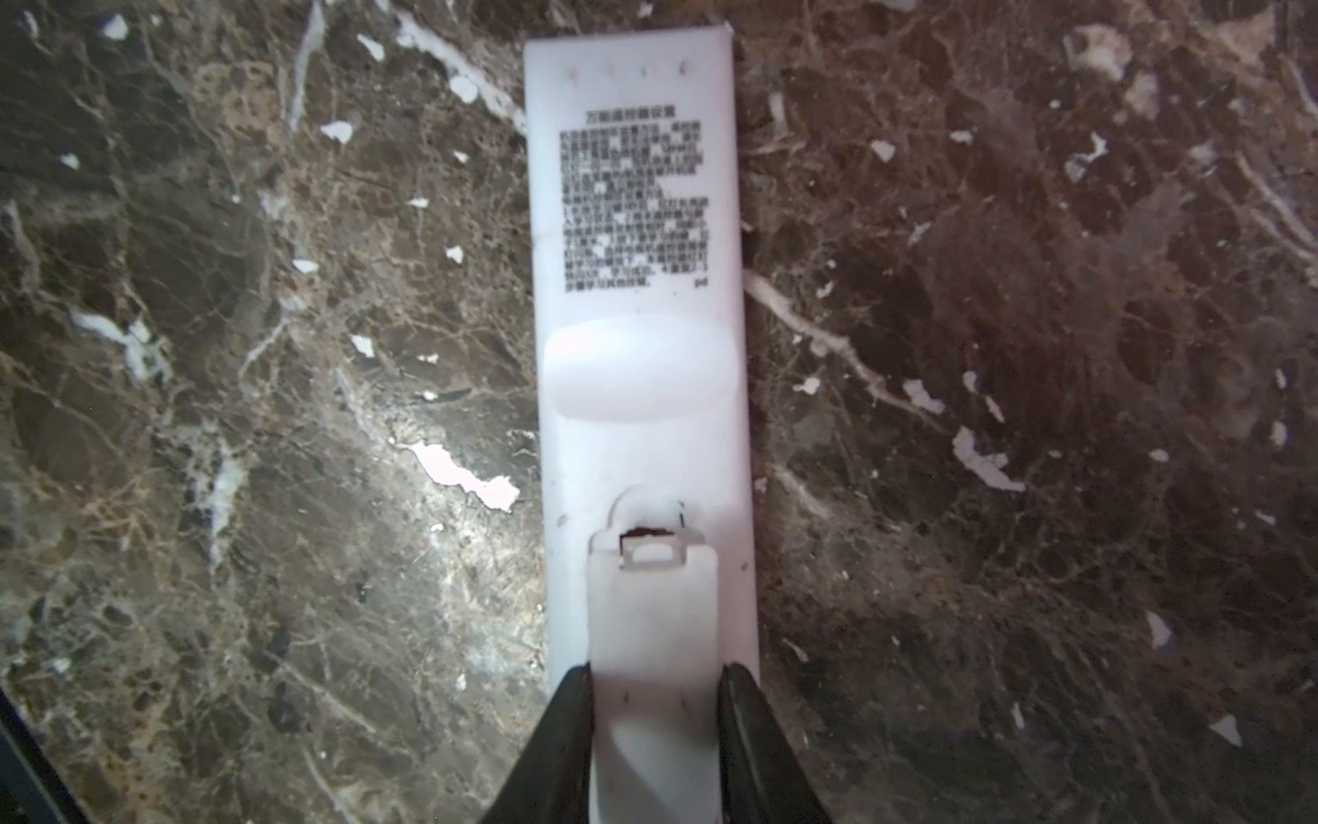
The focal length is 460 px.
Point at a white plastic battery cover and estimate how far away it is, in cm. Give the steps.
Position in the image: (629, 98)
Endpoints: (541, 431), (747, 423)
Size in pixels = √((747 - 541)² + (431 - 423)²) = 206 px
Actual size ≈ 4.6 cm
Distance = focal length · actual size / size in pixels = 460 · 4.6 / 206 = 10.3 cm
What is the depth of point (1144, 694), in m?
0.12
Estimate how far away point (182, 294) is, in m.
0.13
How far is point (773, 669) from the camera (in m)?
0.12
